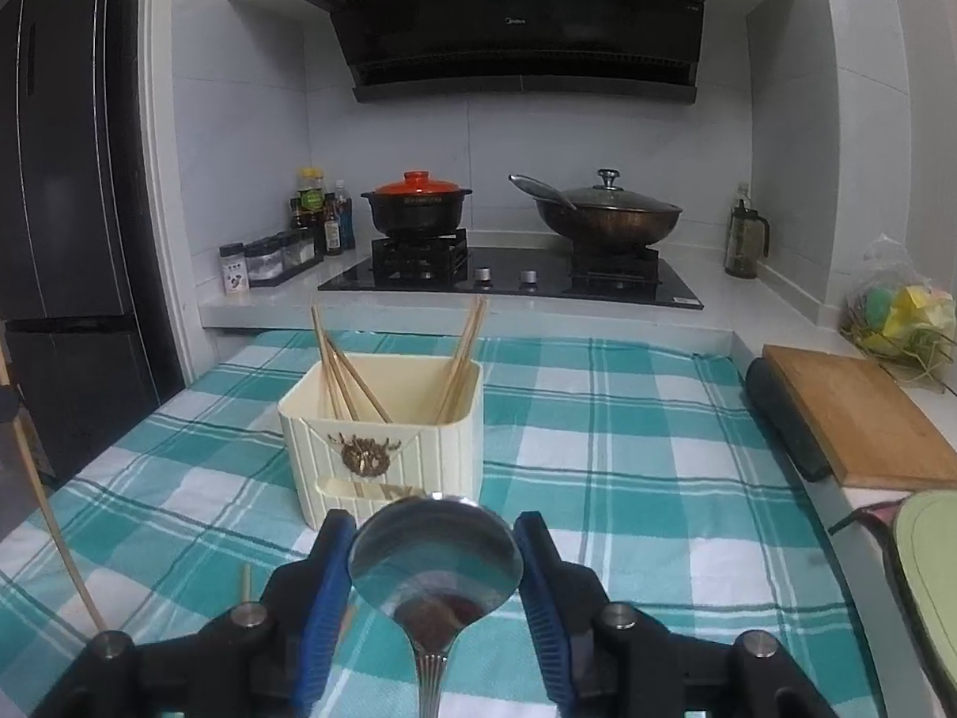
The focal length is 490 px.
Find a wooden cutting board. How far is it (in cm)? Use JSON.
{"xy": [846, 418], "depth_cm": 39.2}
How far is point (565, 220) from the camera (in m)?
0.905
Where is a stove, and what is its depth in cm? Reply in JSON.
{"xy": [433, 265], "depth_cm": 103.9}
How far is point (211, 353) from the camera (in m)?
1.006
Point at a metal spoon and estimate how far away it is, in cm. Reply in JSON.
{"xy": [438, 561], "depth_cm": 9.9}
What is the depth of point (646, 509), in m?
0.433
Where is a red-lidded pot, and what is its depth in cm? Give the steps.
Location: (416, 208)
Edge pixels: (370, 205), (462, 205)
Size in pixels = 462 - 370 = 92 px
True size ≈ 20.5 cm
Distance from the camera = focal length · true size / size in pixels = 490 · 20.5 / 92 = 109.2 cm
